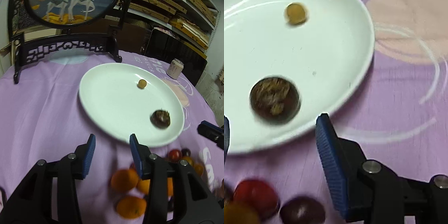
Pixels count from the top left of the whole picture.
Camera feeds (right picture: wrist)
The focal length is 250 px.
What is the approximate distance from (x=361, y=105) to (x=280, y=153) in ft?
0.265

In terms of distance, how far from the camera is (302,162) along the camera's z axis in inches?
7.76

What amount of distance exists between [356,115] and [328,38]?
0.315 ft

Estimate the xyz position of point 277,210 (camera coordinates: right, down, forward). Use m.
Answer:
(-0.040, 0.076, 0.172)

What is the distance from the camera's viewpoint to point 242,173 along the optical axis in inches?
7.59

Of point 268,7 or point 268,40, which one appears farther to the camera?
point 268,7

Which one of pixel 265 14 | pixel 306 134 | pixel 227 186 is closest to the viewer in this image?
pixel 227 186

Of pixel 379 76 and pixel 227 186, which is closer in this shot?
pixel 227 186

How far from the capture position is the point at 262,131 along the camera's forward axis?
204mm

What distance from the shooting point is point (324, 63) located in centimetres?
24.1

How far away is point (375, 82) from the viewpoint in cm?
23.1

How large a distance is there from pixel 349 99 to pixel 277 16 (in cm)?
15.3

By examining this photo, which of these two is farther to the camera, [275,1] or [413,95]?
[275,1]

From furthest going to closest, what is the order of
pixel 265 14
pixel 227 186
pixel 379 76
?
pixel 265 14
pixel 379 76
pixel 227 186

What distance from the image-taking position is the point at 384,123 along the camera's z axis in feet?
0.687

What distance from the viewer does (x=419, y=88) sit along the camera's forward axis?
22.2 cm

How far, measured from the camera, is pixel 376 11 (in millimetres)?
287

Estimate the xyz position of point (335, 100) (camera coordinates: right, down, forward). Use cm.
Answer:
(-0.1, -0.9, 19.0)

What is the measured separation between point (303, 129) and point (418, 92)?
0.374ft

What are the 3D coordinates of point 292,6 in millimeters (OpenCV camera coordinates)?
(-48, -123, 268)

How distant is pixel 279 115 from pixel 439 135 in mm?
135

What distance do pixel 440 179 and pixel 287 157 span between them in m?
0.140

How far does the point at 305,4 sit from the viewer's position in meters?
0.287
